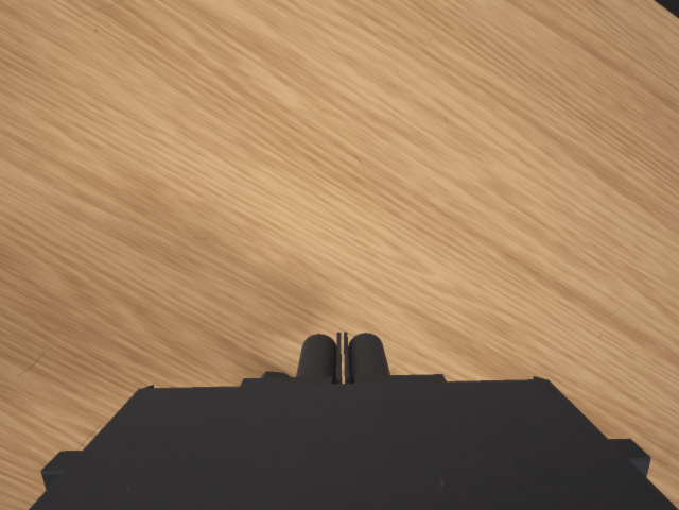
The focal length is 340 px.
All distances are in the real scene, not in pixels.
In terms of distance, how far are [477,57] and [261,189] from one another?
121 mm

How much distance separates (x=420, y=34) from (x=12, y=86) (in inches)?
7.00

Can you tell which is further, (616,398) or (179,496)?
(616,398)

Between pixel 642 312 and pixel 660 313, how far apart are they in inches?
0.41

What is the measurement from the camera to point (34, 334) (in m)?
0.144

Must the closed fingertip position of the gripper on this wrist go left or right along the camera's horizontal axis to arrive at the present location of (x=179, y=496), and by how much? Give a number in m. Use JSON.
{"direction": "left", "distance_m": 0.020}

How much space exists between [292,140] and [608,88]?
0.526 ft

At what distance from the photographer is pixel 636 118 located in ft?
0.571

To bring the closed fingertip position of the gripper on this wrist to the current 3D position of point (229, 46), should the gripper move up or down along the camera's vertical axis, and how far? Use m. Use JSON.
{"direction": "up", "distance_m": 0.129}

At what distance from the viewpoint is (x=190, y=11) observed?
0.491ft

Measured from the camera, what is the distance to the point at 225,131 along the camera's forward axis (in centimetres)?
15.2

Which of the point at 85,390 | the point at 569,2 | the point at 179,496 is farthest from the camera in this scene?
the point at 569,2

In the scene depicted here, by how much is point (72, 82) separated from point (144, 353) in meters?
0.118

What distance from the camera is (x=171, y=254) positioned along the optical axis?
0.149m

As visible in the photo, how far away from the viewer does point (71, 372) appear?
0.477 feet

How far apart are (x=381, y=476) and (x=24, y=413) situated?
0.570 feet

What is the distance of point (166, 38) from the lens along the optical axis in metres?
0.149

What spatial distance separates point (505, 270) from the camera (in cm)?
16.7

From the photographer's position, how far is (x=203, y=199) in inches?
5.94

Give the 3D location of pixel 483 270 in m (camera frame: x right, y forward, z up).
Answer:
(0.069, 0.166, -0.007)

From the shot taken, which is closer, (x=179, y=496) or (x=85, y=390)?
(x=179, y=496)

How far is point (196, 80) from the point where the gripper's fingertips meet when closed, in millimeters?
132

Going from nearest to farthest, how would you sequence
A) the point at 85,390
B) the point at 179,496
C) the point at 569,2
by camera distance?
1. the point at 179,496
2. the point at 85,390
3. the point at 569,2

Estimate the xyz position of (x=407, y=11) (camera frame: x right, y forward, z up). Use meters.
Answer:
(0.032, 0.160, 0.114)

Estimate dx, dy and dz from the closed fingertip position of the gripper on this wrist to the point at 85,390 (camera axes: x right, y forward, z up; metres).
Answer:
(-0.109, 0.018, -0.021)

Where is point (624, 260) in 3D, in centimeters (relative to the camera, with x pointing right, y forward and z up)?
(14.4, 17.4, -0.3)

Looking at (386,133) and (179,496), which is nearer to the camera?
(179,496)
